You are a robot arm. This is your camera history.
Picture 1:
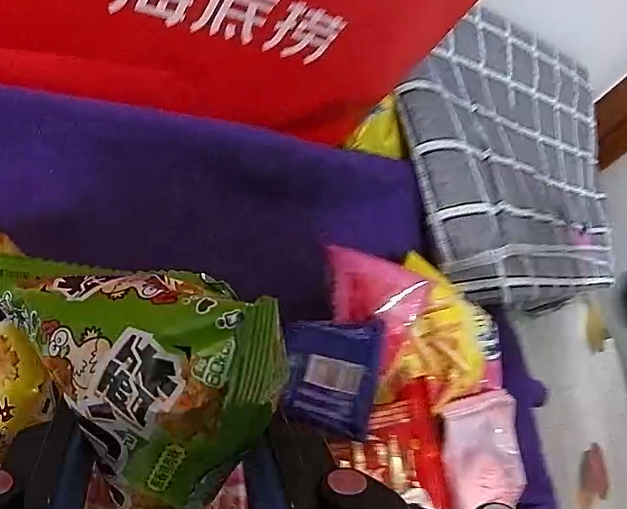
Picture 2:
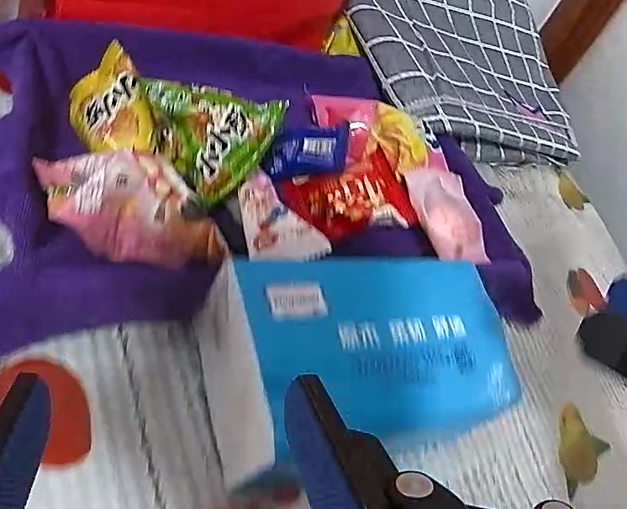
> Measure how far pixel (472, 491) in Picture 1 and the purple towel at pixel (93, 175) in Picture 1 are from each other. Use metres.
From pixel (472, 491) in Picture 1 to the purple towel at pixel (93, 175) in Picture 1 it is 0.213 metres.
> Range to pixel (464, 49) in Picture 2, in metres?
The distance between the lens and pixel (464, 49) in Picture 2 is 0.509 metres.
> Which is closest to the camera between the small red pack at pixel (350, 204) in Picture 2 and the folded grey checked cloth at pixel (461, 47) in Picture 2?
Out of the small red pack at pixel (350, 204) in Picture 2 and the folded grey checked cloth at pixel (461, 47) in Picture 2, closest to the camera is the small red pack.
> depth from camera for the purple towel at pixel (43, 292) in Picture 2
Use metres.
The camera's distance to the purple towel at pixel (43, 292) in Picture 2 comes out to 0.186 metres.
